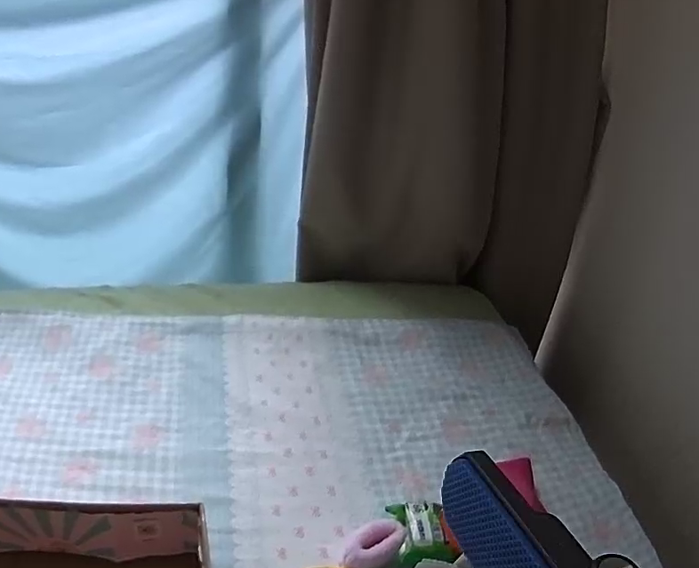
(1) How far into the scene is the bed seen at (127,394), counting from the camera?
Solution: 74.9 cm.
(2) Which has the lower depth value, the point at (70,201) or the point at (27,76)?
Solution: The point at (27,76).
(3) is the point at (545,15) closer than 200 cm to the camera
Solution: Yes.
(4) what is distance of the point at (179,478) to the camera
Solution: 64.0 cm.
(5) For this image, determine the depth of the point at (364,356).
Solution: 89.7 cm.
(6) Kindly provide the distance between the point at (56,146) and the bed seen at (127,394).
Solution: 60.9 cm.
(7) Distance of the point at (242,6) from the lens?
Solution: 98.3 cm.
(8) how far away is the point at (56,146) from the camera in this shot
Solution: 101.7 cm.
